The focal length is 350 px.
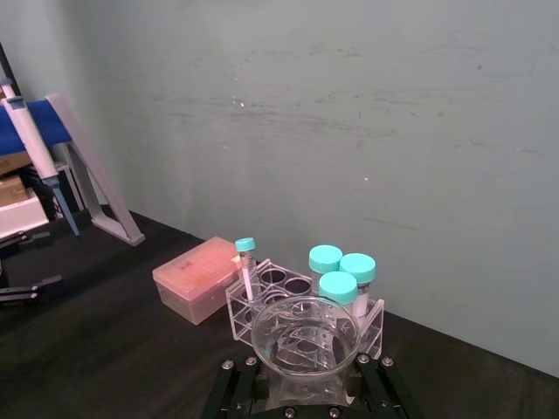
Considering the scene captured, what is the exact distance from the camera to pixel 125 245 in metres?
0.644

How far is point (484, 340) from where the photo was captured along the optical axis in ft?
2.222

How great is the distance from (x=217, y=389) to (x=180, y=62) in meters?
0.942

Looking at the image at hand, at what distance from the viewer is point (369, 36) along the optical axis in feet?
1.932

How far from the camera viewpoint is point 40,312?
0.493m

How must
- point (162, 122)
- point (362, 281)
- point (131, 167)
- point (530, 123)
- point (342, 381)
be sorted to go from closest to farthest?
point (342, 381) → point (362, 281) → point (530, 123) → point (162, 122) → point (131, 167)

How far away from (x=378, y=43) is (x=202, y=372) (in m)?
0.569

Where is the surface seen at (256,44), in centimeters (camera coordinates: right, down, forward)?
(-4.9, -35.7, 73.8)

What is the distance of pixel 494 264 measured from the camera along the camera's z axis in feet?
1.999

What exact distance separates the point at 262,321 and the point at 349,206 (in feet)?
2.071

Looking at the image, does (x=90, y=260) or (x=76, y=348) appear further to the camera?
(x=90, y=260)

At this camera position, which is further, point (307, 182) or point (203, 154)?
point (203, 154)

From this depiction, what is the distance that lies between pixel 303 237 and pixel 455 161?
41.0cm

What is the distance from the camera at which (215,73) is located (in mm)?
847

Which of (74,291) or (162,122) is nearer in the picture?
(74,291)

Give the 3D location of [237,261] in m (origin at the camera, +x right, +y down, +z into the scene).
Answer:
(-0.058, 0.071, 0.474)

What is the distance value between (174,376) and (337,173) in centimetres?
50.8

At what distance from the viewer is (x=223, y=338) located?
1.383ft

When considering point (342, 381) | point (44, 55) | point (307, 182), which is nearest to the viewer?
point (342, 381)

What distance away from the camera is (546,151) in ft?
1.642

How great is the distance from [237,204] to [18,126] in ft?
1.885

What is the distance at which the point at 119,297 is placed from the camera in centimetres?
50.9

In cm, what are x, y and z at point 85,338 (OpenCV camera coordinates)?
(-25.0, 16.5, 44.0)
